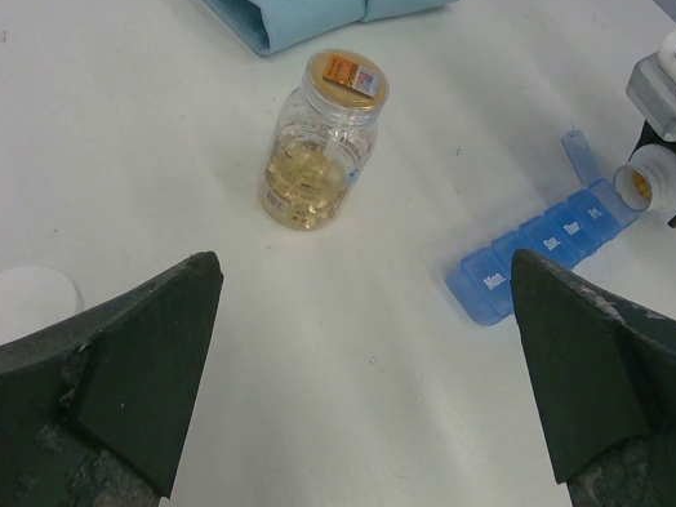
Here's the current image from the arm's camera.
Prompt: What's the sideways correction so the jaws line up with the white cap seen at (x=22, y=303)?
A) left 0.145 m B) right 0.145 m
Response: A)

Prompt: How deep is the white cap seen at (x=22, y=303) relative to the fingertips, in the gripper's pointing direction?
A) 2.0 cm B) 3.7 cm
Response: A)

